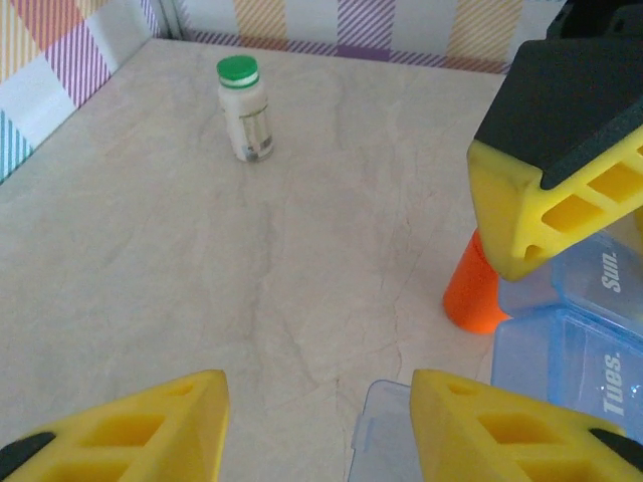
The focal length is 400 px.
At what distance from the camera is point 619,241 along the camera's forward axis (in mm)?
119

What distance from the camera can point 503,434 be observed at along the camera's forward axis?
6.8 cm

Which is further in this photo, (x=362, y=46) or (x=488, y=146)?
(x=362, y=46)

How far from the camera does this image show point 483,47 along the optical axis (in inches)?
23.49

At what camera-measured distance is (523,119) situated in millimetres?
98

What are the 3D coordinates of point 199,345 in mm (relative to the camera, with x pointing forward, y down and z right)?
(325, 86, -96)

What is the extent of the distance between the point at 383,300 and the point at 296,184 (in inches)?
6.58

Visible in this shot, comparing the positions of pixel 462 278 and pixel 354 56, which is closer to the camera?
pixel 462 278

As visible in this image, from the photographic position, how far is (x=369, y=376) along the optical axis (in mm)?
307

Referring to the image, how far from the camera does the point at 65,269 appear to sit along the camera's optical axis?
37.5cm

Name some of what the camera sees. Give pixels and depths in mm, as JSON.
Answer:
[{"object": "whitish bottle", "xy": [245, 106], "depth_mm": 399}, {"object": "orange bottle", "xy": [471, 296], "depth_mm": 293}]

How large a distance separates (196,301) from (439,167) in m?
0.298

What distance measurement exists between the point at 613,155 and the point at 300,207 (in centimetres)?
34.2

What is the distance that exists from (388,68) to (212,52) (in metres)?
0.277

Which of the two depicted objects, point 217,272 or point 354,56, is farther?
point 354,56

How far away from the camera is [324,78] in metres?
0.565

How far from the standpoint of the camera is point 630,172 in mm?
88

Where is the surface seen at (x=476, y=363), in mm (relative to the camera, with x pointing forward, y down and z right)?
(310, 95, 127)
